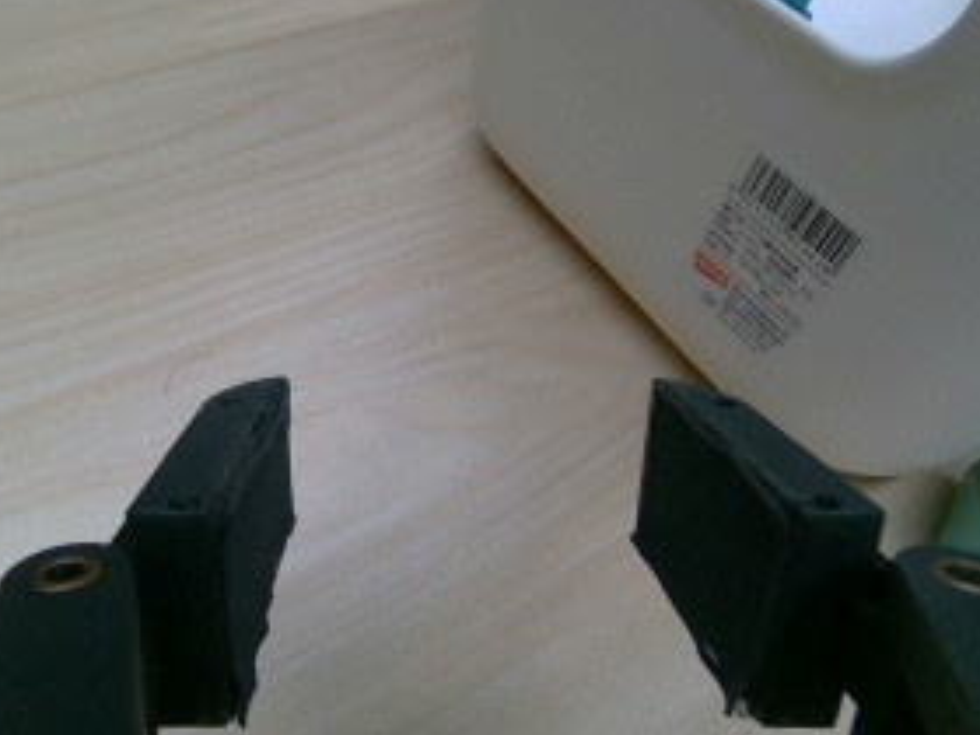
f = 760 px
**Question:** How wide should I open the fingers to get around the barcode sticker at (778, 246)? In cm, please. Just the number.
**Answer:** 2.6

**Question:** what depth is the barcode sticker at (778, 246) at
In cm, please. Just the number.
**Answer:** 14.2

